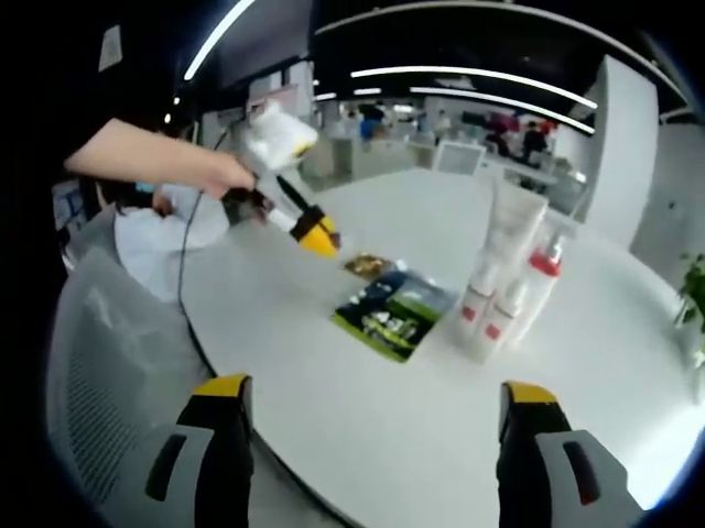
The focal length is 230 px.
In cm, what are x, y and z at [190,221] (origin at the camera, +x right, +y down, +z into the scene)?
(-40.0, -12.2, 40.9)

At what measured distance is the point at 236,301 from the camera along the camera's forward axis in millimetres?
314

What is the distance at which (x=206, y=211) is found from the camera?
17.33 inches

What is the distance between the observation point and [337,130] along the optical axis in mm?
2771

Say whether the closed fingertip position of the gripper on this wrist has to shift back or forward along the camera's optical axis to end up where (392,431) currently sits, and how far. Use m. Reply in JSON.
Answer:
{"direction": "forward", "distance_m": 0.053}

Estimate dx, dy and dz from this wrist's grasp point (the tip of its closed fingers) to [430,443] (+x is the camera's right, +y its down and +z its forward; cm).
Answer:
(4.7, 10.0, 4.1)

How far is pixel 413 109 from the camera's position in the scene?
3.455 metres

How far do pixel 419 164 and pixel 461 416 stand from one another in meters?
2.633

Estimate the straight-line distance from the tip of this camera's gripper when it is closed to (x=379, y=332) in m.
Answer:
0.149

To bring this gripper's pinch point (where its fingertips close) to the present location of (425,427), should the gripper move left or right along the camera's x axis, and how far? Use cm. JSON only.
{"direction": "right", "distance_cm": 4.5}

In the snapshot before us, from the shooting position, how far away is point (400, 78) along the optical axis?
10.323 feet

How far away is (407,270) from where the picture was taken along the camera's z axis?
0.380 meters

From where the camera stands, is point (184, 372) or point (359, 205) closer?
point (184, 372)

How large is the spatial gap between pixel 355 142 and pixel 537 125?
309.9cm

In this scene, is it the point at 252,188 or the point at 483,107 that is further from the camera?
the point at 483,107

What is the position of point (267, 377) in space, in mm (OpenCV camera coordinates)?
(-109, 112, 221)

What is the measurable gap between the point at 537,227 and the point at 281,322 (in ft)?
1.034

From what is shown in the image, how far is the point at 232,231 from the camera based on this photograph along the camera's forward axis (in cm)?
50.8

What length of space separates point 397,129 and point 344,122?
745 mm

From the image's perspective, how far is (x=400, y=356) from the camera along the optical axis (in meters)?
0.248

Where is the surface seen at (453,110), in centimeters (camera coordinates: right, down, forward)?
(151.3, -288.4, 313.7)

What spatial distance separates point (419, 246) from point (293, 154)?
0.980 ft

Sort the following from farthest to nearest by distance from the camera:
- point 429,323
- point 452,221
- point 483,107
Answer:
1. point 483,107
2. point 452,221
3. point 429,323

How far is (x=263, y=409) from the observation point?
0.191m

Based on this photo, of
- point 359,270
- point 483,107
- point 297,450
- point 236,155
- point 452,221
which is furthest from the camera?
point 483,107

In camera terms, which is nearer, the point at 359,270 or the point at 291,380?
the point at 291,380

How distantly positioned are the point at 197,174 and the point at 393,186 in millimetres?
690
